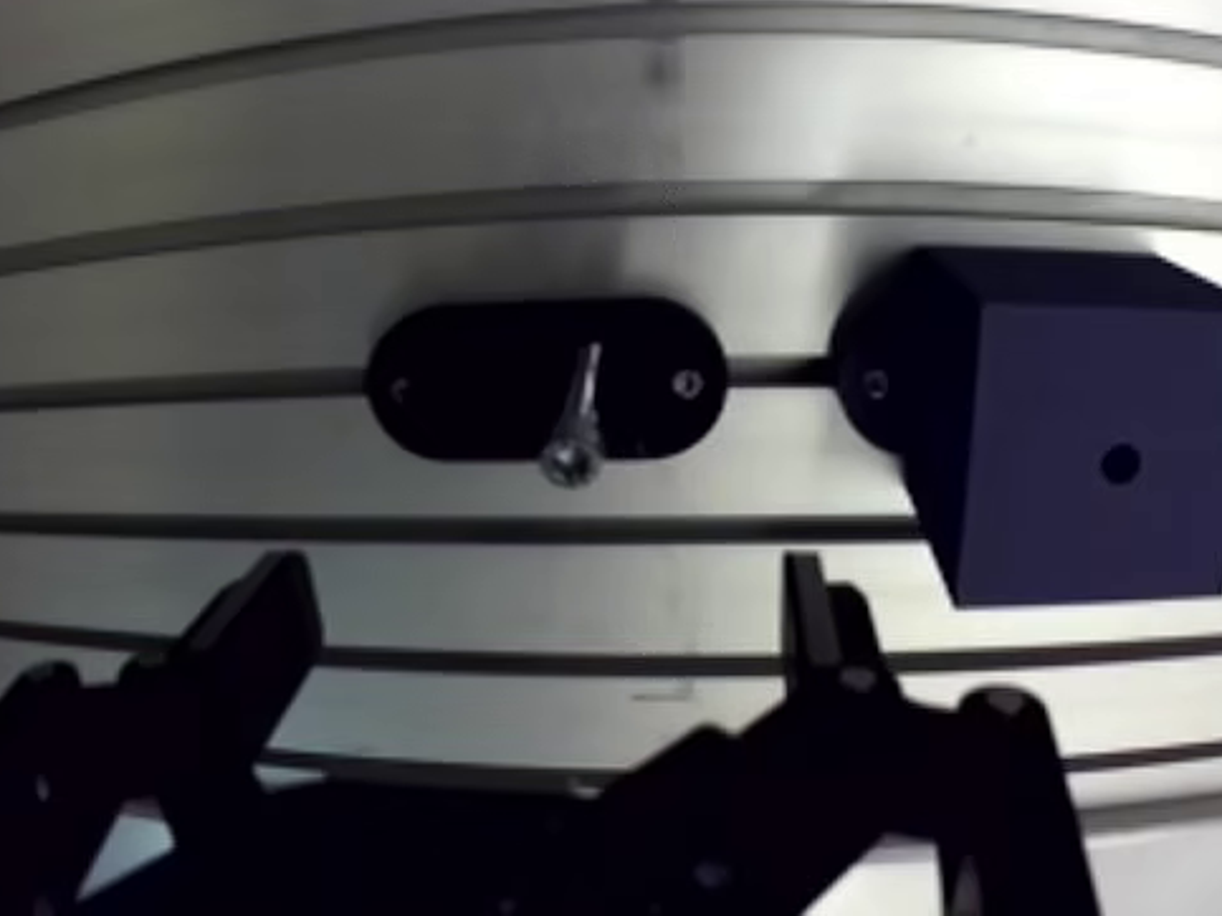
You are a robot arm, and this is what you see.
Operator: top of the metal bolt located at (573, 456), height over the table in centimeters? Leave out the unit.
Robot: 5.6
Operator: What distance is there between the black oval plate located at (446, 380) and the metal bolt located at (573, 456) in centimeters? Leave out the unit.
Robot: 5.5
